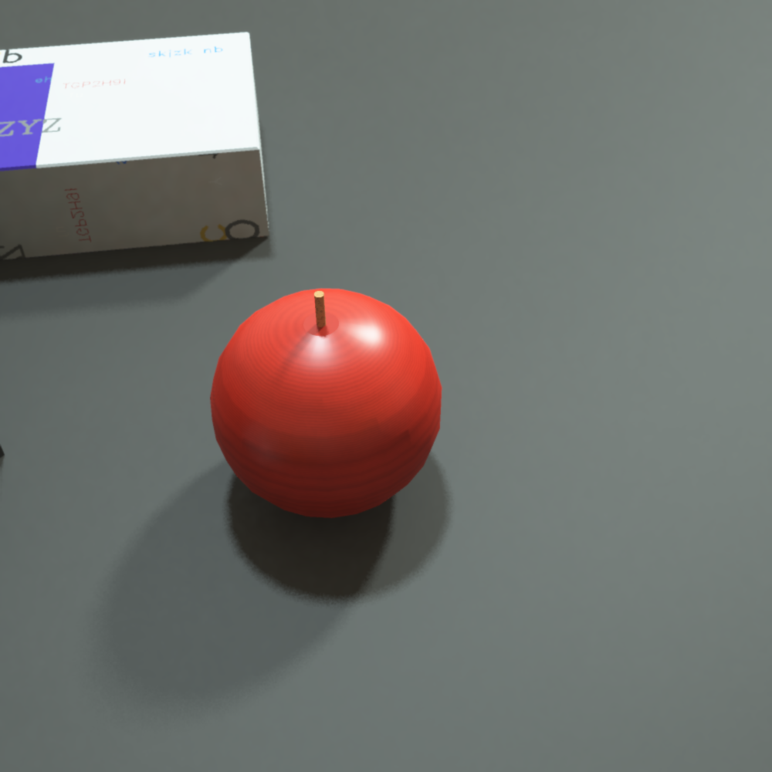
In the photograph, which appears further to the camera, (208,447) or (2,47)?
(2,47)

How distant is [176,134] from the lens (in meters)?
0.36

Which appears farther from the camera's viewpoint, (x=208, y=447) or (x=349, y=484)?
(x=208, y=447)

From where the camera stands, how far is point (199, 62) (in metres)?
0.40

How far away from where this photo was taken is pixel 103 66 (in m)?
0.40

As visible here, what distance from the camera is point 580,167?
416mm

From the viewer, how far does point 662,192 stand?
0.40 meters

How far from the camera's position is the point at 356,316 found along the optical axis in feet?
0.88

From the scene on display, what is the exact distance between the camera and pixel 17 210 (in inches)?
14.24

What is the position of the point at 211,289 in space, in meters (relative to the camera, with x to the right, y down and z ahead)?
(-0.063, -0.035, 0.364)

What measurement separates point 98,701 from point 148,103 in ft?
0.73

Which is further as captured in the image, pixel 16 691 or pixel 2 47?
pixel 2 47

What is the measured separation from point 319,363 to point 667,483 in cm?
11.5

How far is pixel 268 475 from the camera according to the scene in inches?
10.32

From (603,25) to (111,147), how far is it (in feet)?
0.87

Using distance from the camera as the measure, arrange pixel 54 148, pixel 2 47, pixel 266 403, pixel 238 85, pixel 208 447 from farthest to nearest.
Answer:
pixel 2 47 > pixel 238 85 > pixel 54 148 > pixel 208 447 > pixel 266 403

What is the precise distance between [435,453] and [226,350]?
0.07 m

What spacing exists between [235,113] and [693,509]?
0.701 feet

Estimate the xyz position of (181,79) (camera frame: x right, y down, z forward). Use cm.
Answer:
(-7.9, -11.8, 39.0)

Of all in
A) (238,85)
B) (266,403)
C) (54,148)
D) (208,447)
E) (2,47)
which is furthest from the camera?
(2,47)

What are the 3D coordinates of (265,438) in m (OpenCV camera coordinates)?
(-0.030, 0.013, 0.257)

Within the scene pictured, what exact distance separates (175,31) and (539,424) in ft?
0.99

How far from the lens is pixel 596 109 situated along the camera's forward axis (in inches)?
17.60
